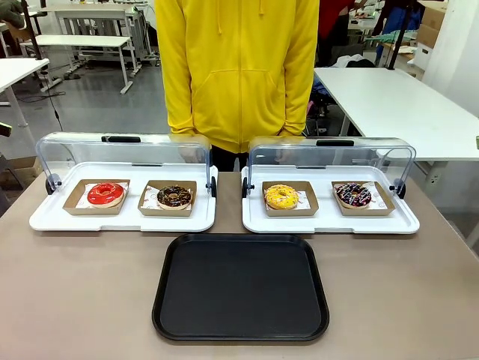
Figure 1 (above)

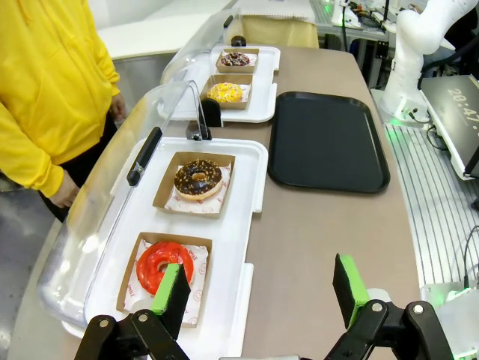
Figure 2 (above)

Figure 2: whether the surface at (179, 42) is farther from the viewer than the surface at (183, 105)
yes
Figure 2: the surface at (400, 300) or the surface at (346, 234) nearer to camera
The surface at (400, 300) is in front.
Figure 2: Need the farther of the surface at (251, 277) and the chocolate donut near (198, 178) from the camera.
I'd go with the chocolate donut near (198, 178).
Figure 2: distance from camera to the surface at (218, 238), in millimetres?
Depth: 462mm.
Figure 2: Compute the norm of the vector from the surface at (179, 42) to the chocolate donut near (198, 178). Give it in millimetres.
Approximately 850mm.
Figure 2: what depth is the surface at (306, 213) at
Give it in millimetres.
Roughly 489mm.
